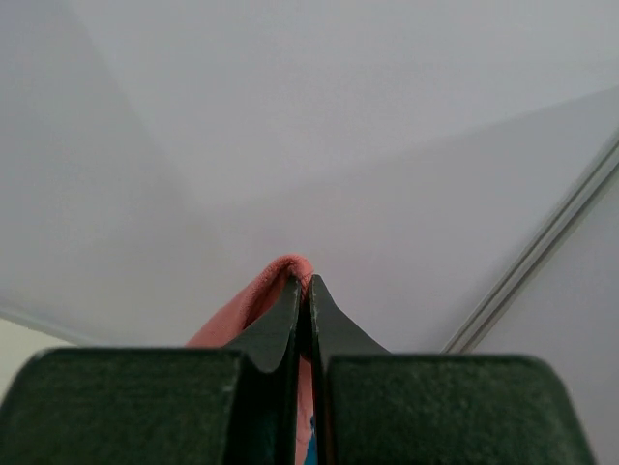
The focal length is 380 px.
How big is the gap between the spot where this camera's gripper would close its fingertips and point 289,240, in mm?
526

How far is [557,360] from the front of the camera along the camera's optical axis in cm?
69.8

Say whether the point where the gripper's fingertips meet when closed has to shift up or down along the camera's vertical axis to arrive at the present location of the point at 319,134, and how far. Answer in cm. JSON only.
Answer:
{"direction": "up", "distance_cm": 17.0}

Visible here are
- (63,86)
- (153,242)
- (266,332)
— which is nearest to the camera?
(266,332)

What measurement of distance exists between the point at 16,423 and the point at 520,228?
0.709m

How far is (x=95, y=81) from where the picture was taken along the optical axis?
57.9 centimetres

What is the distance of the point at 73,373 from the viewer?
3.2 centimetres

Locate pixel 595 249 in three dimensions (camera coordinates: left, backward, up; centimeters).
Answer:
(-45.8, -60.4, -2.8)

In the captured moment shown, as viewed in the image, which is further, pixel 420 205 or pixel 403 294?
pixel 403 294

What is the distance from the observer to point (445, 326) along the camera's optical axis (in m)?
0.735

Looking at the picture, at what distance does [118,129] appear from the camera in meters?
0.607

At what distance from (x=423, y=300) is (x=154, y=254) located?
51.0cm

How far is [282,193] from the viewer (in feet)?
2.087

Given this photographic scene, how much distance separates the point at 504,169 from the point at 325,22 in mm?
349

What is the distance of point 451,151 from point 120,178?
1.795ft

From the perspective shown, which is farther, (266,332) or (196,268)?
(196,268)

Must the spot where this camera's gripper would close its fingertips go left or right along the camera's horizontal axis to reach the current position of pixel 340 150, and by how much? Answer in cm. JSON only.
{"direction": "right", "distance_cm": 5.0}

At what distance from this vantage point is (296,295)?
115mm

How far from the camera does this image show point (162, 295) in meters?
0.742

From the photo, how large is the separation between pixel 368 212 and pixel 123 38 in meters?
0.458

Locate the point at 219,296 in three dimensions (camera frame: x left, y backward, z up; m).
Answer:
(0.179, -0.737, -0.126)

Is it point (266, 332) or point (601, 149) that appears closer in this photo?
point (266, 332)

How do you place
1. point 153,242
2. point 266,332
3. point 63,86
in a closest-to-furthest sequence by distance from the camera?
point 266,332 → point 63,86 → point 153,242

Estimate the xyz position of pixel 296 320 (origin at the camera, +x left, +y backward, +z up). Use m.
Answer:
(0.004, -0.097, -0.022)

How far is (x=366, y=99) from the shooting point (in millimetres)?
562

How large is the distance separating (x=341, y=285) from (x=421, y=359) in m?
0.683

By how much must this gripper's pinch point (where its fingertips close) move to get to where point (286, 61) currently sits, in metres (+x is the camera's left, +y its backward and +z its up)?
(0.032, -0.400, 0.266)
